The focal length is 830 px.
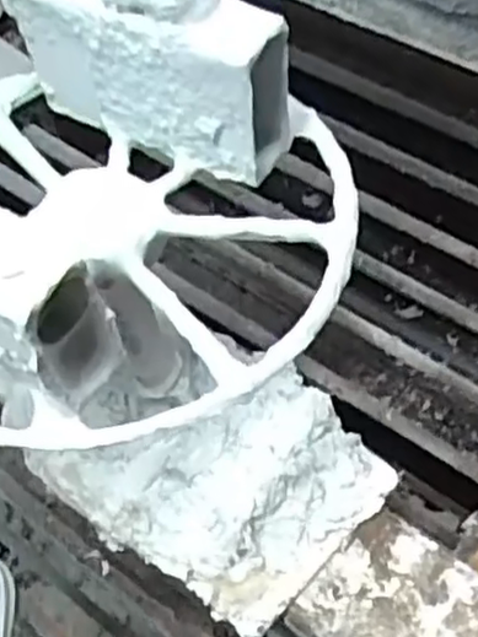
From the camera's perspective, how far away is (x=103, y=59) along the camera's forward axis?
48.2cm

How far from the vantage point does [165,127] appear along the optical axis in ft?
1.618

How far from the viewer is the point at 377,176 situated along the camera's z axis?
2.968 feet

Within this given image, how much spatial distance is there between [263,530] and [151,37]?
319mm

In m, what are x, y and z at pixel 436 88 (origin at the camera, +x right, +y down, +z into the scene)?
(0.218, -0.244, 0.962)

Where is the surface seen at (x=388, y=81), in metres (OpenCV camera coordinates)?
(0.166, -0.254, 0.972)

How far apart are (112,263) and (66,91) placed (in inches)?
4.87

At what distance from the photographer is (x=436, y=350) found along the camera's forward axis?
119.8 cm

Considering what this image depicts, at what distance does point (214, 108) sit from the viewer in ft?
1.508

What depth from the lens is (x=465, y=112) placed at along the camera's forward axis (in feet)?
3.109

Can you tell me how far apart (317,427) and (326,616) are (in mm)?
136

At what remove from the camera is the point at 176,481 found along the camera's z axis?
0.589 metres

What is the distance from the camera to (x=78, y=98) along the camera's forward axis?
1.713ft

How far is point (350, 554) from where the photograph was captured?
57.9cm

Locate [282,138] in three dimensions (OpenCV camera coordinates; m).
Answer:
(0.025, -0.099, 0.495)
